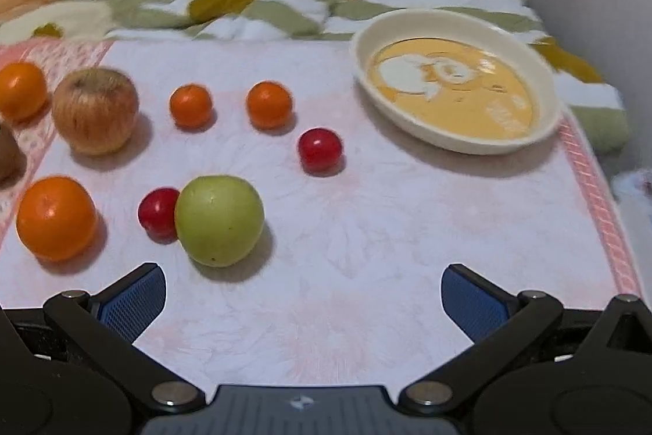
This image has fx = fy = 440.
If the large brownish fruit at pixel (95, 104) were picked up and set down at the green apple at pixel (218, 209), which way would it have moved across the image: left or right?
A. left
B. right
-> B
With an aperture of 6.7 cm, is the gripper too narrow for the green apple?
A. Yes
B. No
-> B
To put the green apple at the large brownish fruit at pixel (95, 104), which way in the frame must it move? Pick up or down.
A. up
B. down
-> A
